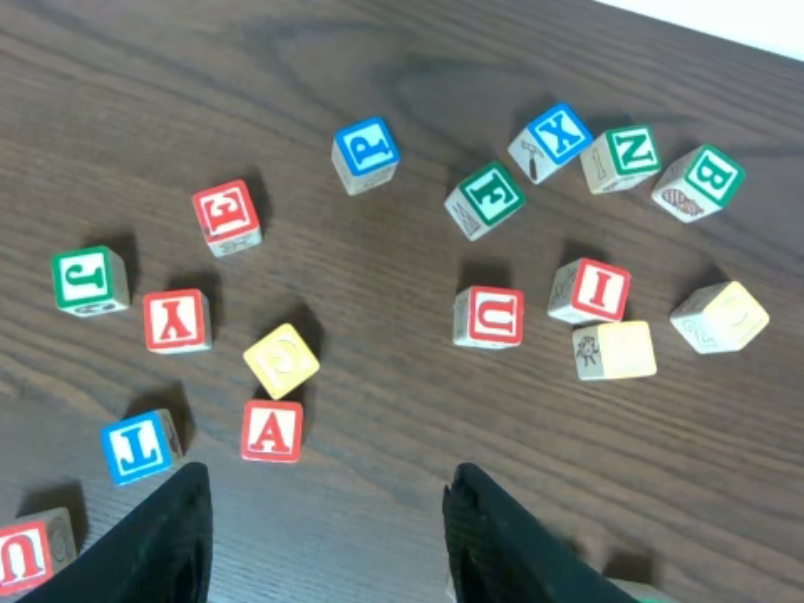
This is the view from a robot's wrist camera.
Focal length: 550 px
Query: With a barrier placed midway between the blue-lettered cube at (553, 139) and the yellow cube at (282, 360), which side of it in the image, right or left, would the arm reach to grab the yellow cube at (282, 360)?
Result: left
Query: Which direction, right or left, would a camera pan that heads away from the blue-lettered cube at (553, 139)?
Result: left
